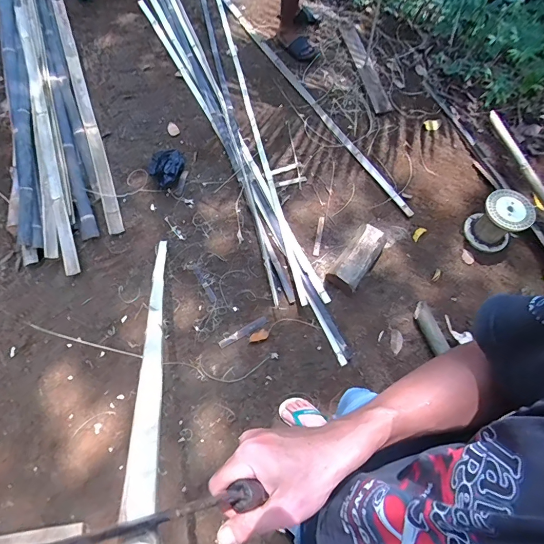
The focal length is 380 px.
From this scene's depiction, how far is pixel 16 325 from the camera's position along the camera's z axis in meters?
1.57

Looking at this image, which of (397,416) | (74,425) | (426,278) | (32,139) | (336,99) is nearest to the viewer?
(397,416)

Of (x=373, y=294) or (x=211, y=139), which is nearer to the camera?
(x=373, y=294)

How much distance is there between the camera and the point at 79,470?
1.37 metres

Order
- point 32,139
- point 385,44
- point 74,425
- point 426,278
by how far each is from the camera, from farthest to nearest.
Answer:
1. point 385,44
2. point 32,139
3. point 426,278
4. point 74,425

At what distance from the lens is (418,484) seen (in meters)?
0.35

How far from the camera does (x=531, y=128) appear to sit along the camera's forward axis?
1.82 meters

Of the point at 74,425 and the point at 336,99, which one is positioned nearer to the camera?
the point at 74,425

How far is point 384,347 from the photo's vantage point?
1.49 meters

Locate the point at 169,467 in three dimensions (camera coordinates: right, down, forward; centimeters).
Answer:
(-37.4, 71.1, 136.7)

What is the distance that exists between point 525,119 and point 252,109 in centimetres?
138.5

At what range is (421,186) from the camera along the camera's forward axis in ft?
5.81

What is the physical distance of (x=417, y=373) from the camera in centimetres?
40.7

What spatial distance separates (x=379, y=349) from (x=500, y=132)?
1.19 metres

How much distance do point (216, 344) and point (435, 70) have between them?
196.9 centimetres

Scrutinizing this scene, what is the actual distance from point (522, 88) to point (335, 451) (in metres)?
2.30

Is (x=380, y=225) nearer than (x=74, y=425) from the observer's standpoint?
No

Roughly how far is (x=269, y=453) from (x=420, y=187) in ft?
5.59

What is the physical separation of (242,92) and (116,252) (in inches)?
43.81

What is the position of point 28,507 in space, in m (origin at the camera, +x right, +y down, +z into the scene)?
(-0.862, 0.836, 1.335)

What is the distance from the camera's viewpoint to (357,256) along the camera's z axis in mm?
1562

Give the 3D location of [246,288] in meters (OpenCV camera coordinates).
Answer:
(-0.110, 0.069, 1.600)

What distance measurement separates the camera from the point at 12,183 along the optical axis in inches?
69.22
